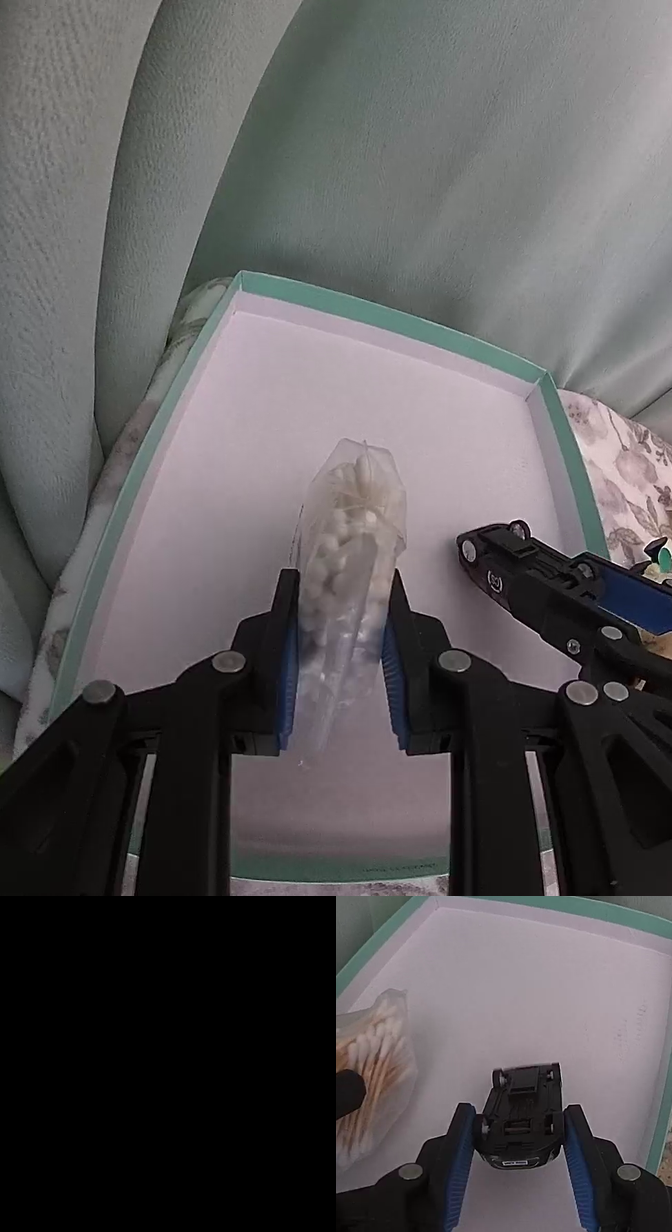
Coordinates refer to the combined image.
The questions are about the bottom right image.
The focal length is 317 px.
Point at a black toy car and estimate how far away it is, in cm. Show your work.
Pixel: (525, 1095)
Edge pixels: (478, 1119), (562, 1115)
Size in pixels = √((562 − 478)² + (1119 − 1115)²) = 84 px
Real size ≈ 3.2 cm
Distance = focal length × real size / size in pixels = 317 × 3.2 / 84 = 12.1 cm
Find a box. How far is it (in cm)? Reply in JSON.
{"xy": [561, 906], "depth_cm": 25.1}
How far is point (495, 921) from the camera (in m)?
0.274
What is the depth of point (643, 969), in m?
0.225
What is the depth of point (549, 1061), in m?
0.189
